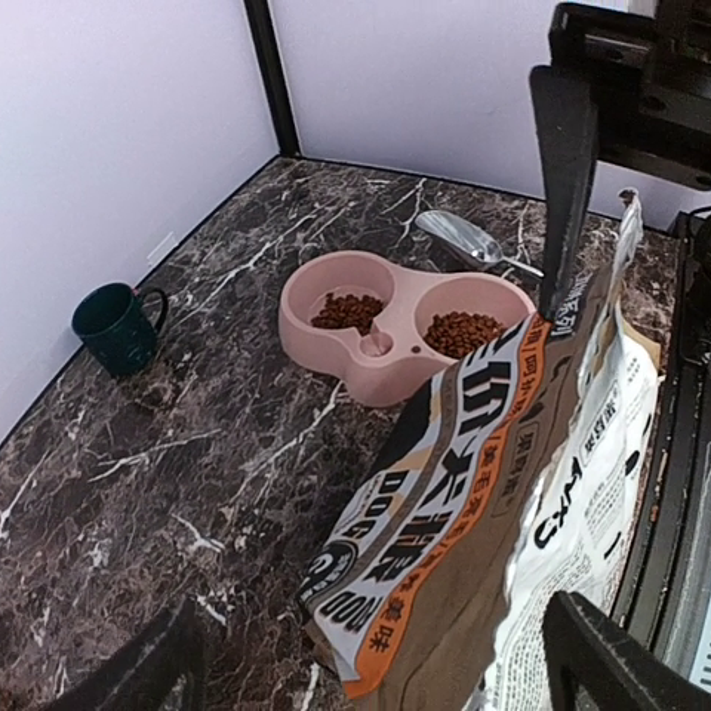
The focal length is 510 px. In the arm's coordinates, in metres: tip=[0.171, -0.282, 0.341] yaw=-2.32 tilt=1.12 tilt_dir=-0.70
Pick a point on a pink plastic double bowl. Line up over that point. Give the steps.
Pink plastic double bowl: pixel (385, 363)
Spot straight below the gripper: (397, 661)
Error right in the image ≈ -0.014 m
Error up in the image ≈ 0.296 m
Image right, in the arm's axes = (cos(yaw), sin(yaw)) = (cos(-2.32), sin(-2.32)) = (-0.681, -0.732)
Image up, in the arm's axes = (-sin(yaw), cos(yaw)) = (0.732, -0.681)
Move = error right × image right + error up × image up = -0.014 × (-0.681, -0.732) + 0.296 × (0.732, -0.681) = (0.226, -0.191) m
Goal = tip + move = (0.171, -0.282) + (0.226, -0.191) = (0.397, -0.473) m
Length of the move = √(0.226² + (-0.191)²) = 0.296 m
Lined up already (within 0.02 m)? 0.296 ≥ 0.02, so no
